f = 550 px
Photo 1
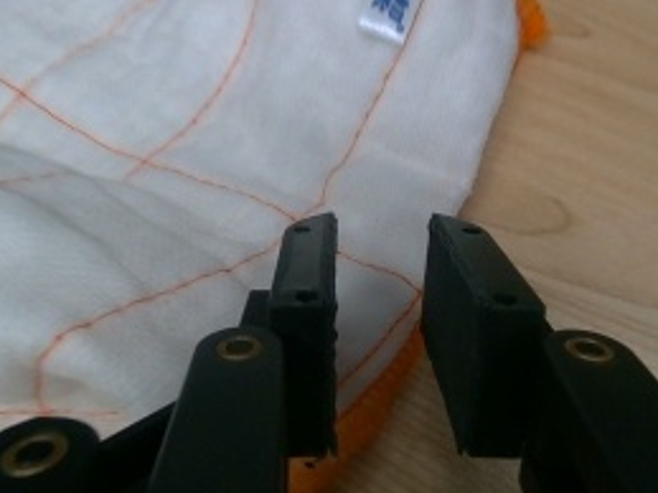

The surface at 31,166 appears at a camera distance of 13.9 centimeters.
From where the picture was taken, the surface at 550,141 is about 14.8 centimeters away.
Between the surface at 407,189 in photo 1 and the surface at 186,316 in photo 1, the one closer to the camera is the surface at 186,316 in photo 1.
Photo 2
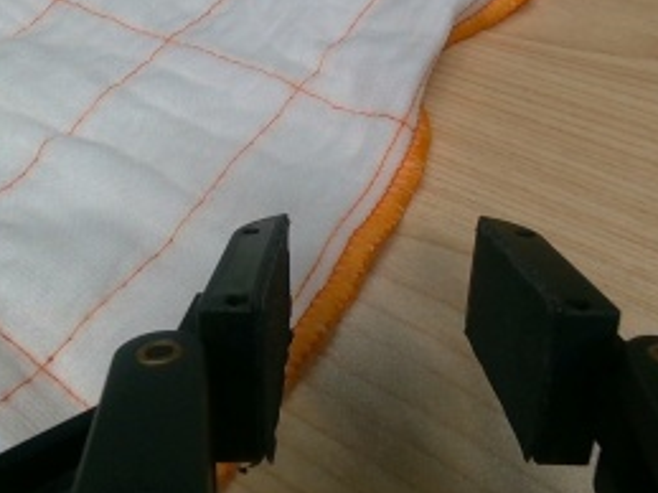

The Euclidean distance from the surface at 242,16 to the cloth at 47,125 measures 6.4 centimeters.
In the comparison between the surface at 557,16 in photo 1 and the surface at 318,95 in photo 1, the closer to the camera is the surface at 318,95 in photo 1.
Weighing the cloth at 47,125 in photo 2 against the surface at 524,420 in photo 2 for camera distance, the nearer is the surface at 524,420 in photo 2.
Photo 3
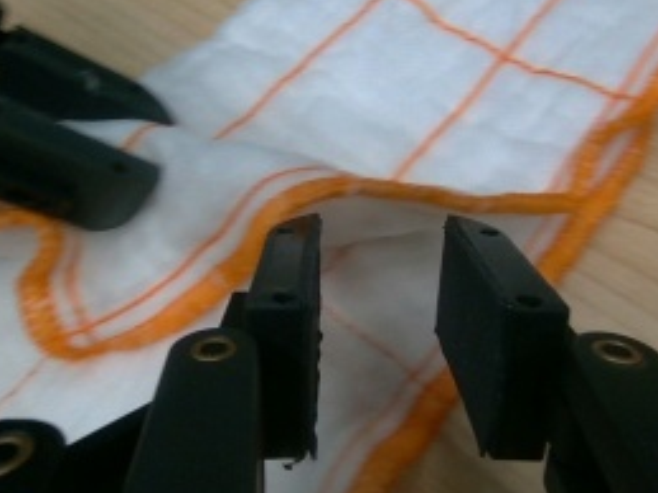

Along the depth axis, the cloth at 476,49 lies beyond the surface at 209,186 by 3.5 centimeters.
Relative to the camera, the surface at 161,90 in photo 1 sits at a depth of 15.5 centimeters.
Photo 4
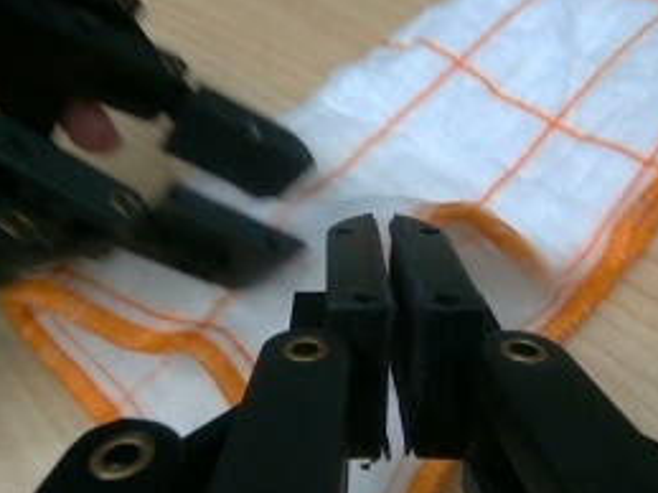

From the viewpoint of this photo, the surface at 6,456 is 16.3 centimeters away.
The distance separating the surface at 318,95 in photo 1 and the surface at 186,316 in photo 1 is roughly 6.9 centimeters.
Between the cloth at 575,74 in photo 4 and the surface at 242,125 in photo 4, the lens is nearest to the surface at 242,125 in photo 4.
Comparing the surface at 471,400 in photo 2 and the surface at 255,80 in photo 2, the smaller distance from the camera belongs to the surface at 471,400 in photo 2.
